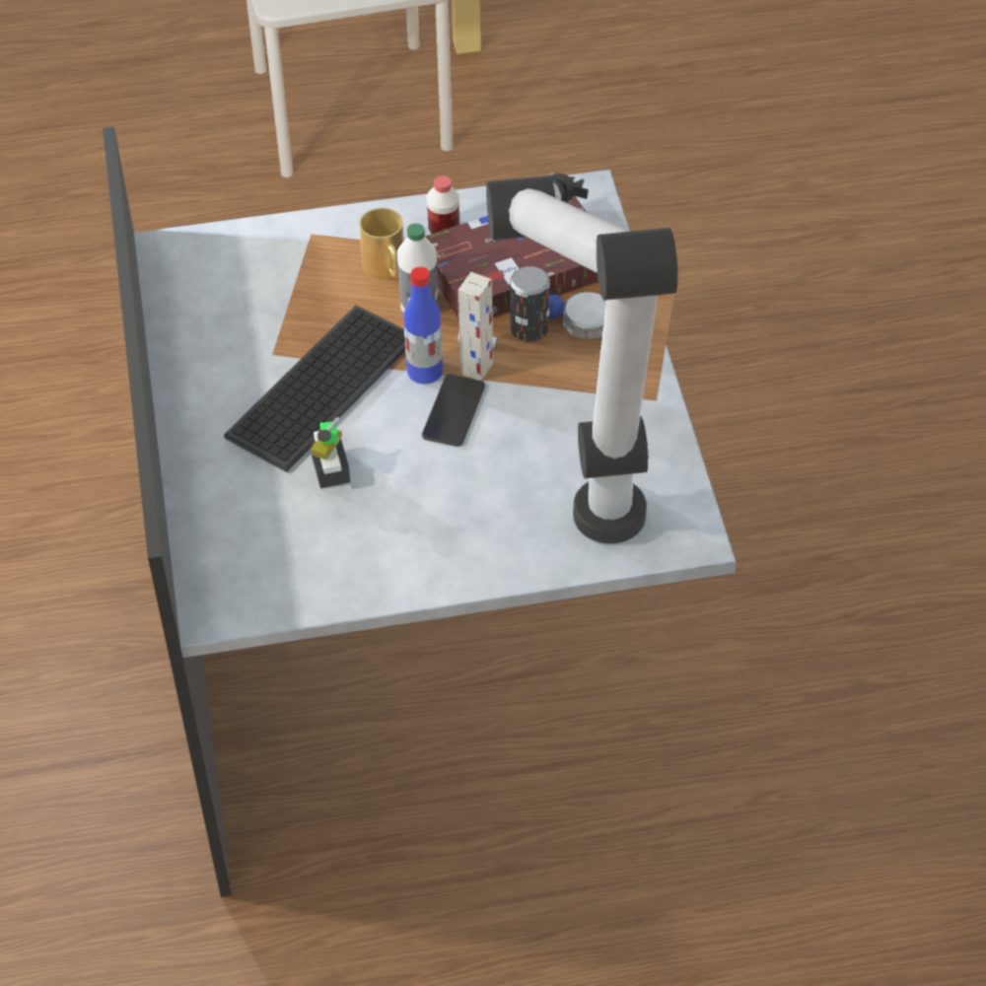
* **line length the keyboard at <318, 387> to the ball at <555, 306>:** 1.4 ft
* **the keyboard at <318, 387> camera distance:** 12.0 ft
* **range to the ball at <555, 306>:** 12.3 ft
